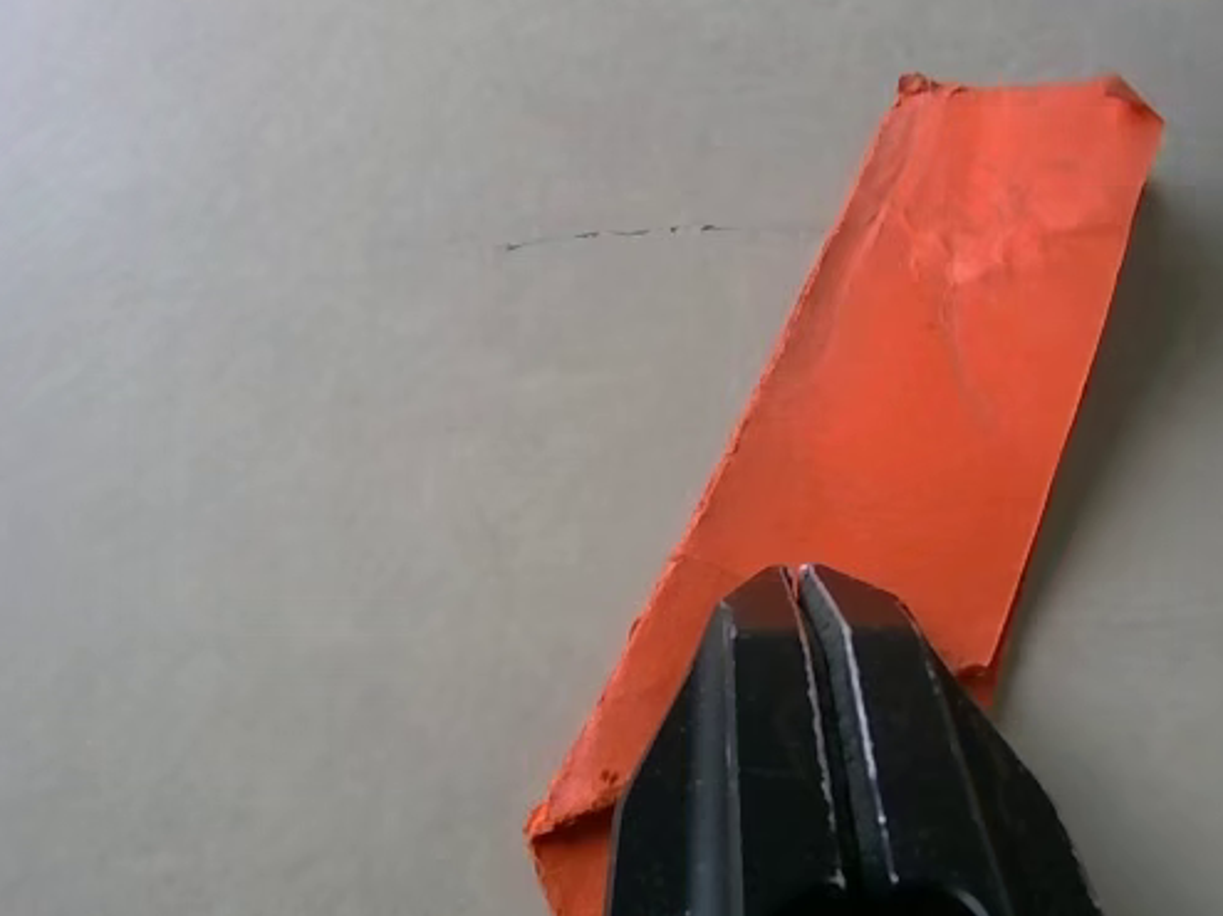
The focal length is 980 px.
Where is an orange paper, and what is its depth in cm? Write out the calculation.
Pixel: (894, 454)
Edges: (716, 471), (1008, 618)
Size in pixels = √((1008 - 716)² + (618 - 471)²) = 327 px
Real size ≈ 3.7 cm
Distance = focal length · real size / size in pixels = 980 · 3.7 / 327 = 11.1 cm
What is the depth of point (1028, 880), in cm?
6.0
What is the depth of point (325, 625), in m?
0.111
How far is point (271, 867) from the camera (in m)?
0.098
